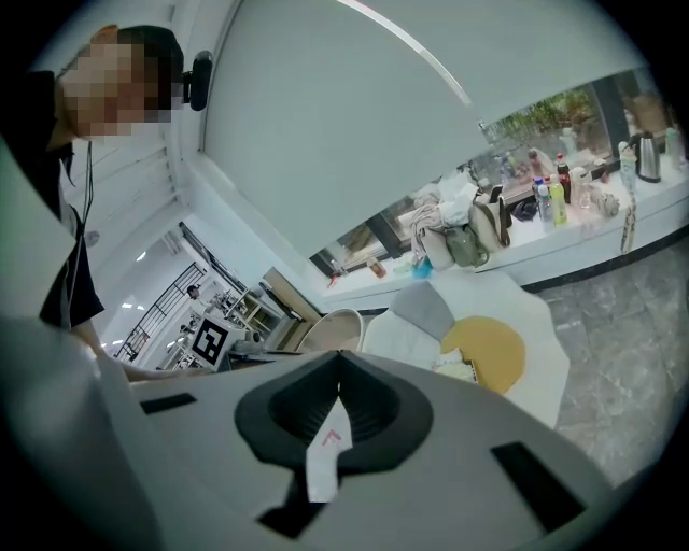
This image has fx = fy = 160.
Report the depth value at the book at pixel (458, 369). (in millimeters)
499 millimeters.
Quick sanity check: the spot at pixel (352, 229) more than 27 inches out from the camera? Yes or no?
Yes.
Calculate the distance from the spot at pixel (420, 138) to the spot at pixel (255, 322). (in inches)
121.3 inches.
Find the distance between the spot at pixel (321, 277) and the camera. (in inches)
73.4 inches.
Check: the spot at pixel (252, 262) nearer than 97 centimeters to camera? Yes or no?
No.
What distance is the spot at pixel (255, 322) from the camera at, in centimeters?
255.0 centimeters.
